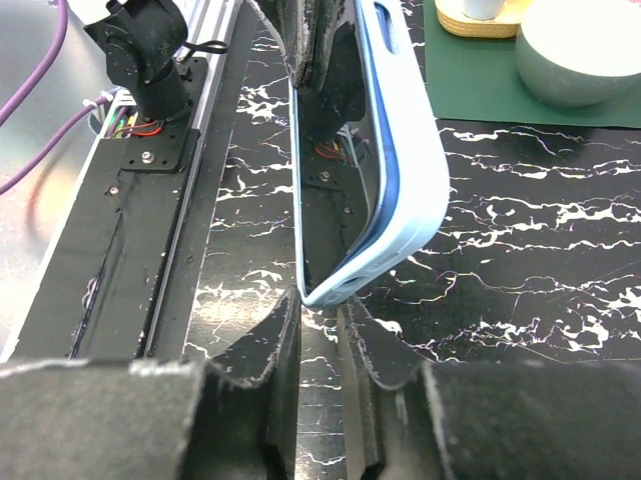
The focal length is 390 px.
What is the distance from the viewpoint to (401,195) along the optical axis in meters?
0.077

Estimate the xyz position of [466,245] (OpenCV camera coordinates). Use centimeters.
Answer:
(14.7, 0.1, 40.6)

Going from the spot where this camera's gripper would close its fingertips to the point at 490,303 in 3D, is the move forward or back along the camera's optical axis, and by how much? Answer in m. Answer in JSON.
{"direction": "forward", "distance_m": 0.227}

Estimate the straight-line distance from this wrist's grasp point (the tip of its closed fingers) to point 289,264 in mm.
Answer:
256

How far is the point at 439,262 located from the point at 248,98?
12.85 inches

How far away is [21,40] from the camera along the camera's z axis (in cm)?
58.8

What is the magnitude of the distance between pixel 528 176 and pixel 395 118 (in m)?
0.427

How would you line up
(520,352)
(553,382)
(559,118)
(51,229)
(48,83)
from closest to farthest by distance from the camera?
(553,382), (520,352), (51,229), (559,118), (48,83)

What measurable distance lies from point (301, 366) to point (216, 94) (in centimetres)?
38.3

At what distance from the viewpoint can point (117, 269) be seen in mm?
404

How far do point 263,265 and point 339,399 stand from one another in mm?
150

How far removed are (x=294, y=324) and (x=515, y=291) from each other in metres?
0.331

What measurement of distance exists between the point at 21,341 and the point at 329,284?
0.396 m

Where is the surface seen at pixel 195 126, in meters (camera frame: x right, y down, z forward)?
(-0.163, -0.149, 0.494)

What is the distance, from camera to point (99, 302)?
0.387 meters

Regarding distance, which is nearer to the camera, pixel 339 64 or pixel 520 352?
pixel 339 64

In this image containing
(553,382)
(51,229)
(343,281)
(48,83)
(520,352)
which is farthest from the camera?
(48,83)

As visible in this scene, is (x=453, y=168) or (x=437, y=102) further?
(x=437, y=102)

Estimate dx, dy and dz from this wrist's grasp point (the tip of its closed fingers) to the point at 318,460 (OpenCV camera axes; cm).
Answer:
(-0.3, 15.8, 16.9)

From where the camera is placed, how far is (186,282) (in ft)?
1.316

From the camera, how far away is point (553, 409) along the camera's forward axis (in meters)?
0.031

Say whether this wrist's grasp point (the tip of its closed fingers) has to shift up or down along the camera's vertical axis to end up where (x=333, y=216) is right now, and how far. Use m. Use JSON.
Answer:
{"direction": "up", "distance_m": 0.028}

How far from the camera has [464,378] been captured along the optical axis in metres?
0.033

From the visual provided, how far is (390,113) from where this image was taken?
0.082 meters

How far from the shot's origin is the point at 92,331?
0.373m

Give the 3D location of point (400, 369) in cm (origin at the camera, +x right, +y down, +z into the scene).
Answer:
(1.4, 2.4, 7.4)

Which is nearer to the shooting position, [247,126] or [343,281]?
[343,281]
